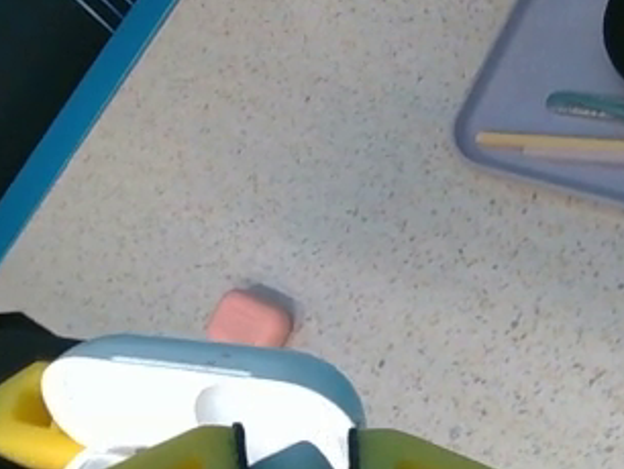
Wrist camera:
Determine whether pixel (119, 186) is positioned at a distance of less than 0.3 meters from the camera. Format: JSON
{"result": false}
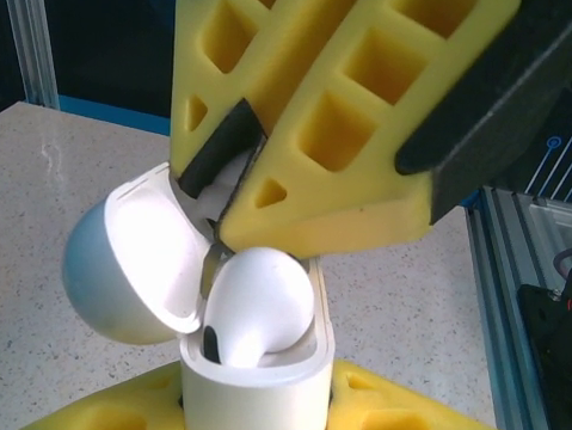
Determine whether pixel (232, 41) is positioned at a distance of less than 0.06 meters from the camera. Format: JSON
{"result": false}
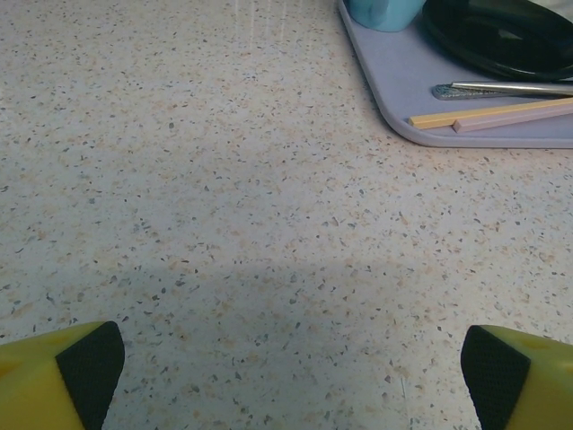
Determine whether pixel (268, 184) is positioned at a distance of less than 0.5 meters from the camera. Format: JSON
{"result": true}
